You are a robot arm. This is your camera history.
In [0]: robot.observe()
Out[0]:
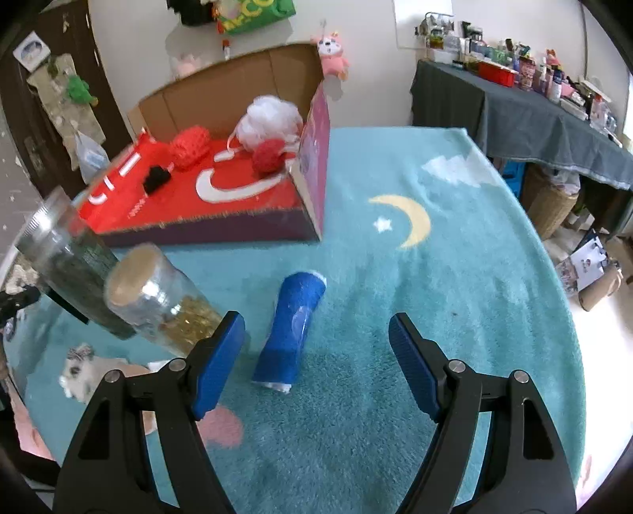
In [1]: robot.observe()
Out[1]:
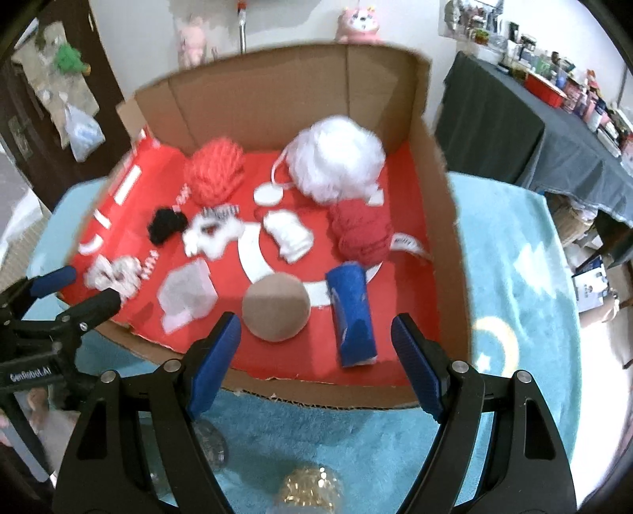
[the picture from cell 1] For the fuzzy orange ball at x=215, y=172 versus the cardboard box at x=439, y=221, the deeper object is the fuzzy orange ball.
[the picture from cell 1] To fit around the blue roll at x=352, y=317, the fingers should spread 3 cm.
